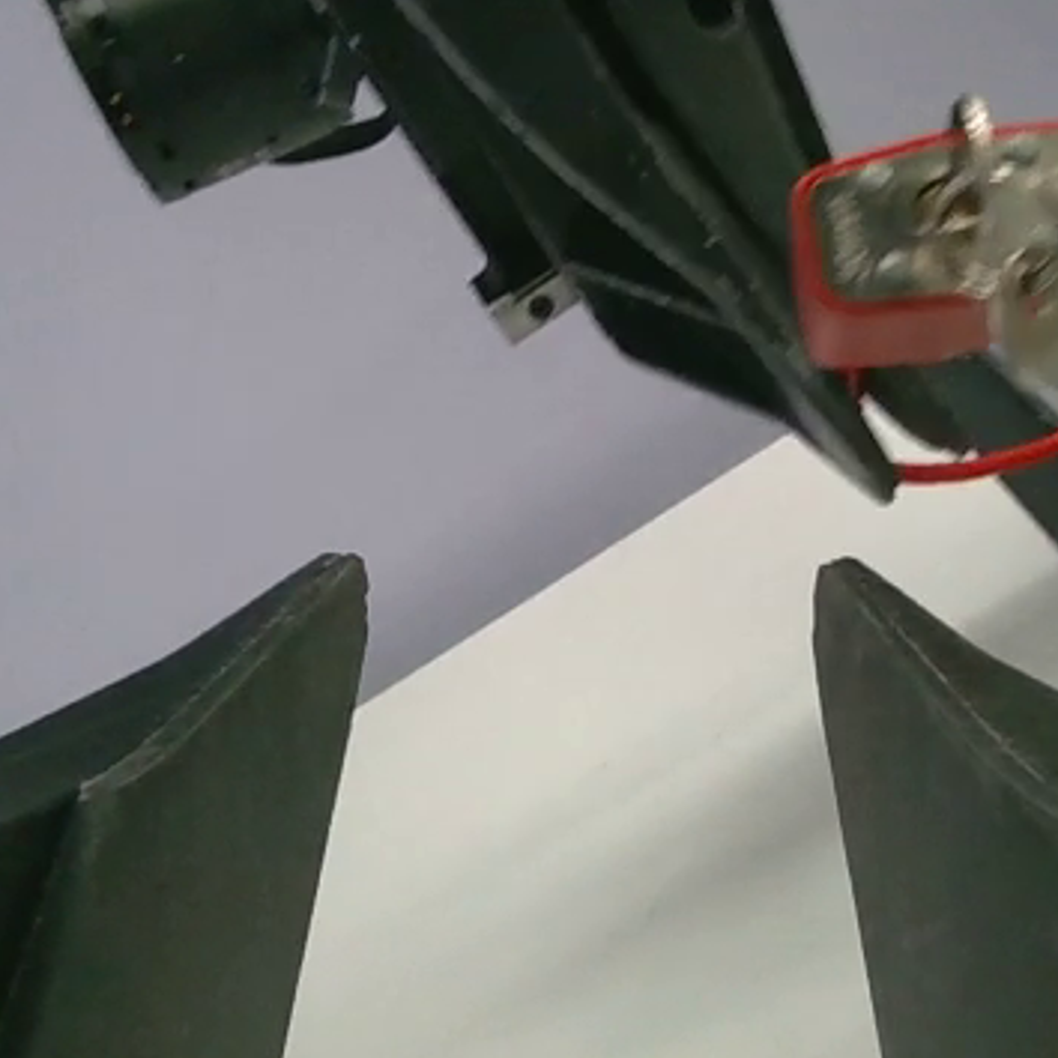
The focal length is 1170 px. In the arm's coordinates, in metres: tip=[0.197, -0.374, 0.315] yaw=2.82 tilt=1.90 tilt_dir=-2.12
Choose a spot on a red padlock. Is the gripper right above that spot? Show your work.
Red padlock: at (883, 219)
Where the gripper would land: below the picture
Offset right in the picture: about 0.053 m
Offset up in the picture: about -0.004 m
Picture right, in the arm's axes = (cos(yaw), sin(yaw)) = (cos(2.82), sin(2.82)) = (-0.949, 0.316)
Picture up, in the arm's axes = (-sin(yaw), cos(yaw)) = (-0.316, -0.949)
Move = offset right * picture right + offset up * picture up = 0.053 * (-0.949, 0.316) + (-0.004) * (-0.316, -0.949) = (-0.049, 0.021) m
Target = tip + move = (0.197, -0.374) + (-0.049, 0.021) = (0.148, -0.353) m
Distance to move = sqrt((-0.049)^2 + 0.021^2) = 0.053 m
Lined up (within 0.02 m)? 0.053 >= 0.02, so no
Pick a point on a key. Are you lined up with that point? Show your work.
Key: at (1041, 324)
Where the gripper would land: below the picture
Offset right in the picture: about 0.062 m
Offset up in the picture: about -0.009 m (as if seen from straight overhead; perspective puts the point's pixel above the landing spot)
Picture right, in the arm's axes = (cos(yaw), sin(yaw)) = (cos(2.82), sin(2.82)) = (-0.949, 0.316)
Picture up, in the arm's axes = (-sin(yaw), cos(yaw)) = (-0.316, -0.949)
Move = offset right * picture right + offset up * picture up = 0.062 * (-0.949, 0.316) + (-0.009) * (-0.316, -0.949) = (-0.056, 0.028) m
Target = tip + move = (0.197, -0.374) + (-0.056, 0.028) = (0.141, -0.346) m
Distance to move = sqrt((-0.056)^2 + 0.028^2) = 0.063 m
Lined up (within 0.02 m)? 0.063 >= 0.02, so no
